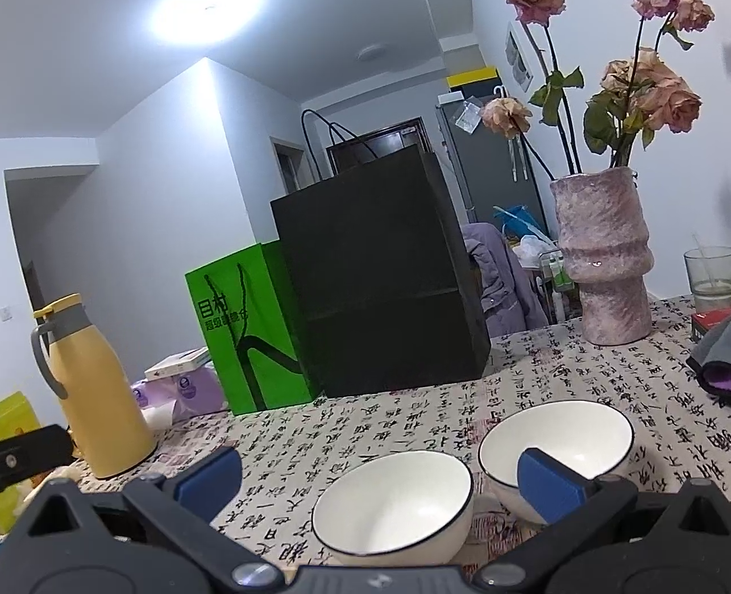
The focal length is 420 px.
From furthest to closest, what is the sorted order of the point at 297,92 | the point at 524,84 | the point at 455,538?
the point at 297,92 → the point at 524,84 → the point at 455,538

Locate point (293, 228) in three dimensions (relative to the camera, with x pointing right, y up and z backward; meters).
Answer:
(-0.114, 0.109, -0.657)

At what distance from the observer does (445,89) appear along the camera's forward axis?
183.20 inches

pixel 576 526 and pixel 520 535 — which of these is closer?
pixel 576 526

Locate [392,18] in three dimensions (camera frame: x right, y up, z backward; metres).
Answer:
(0.210, 2.513, -3.179)

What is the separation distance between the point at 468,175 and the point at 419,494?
3115 mm

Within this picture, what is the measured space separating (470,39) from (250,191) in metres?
2.50

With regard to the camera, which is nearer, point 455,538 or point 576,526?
point 576,526

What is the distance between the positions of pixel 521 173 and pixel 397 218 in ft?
9.24

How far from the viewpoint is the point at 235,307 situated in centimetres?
71.0

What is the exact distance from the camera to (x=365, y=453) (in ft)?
1.55

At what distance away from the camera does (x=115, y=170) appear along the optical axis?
3273 millimetres

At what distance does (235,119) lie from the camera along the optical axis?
3206 mm

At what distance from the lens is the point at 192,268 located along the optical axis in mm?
3241

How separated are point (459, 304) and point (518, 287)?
0.79 meters

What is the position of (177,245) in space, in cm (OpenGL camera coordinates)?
(-154.8, 45.5, -323.6)

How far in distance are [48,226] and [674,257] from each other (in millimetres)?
5062

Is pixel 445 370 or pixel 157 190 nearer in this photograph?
pixel 445 370

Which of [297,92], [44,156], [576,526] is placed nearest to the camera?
[576,526]

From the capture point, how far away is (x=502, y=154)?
3.02 meters

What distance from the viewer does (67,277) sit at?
11.831 ft

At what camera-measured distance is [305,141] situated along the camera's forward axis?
185.78 inches

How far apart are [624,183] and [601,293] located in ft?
0.53
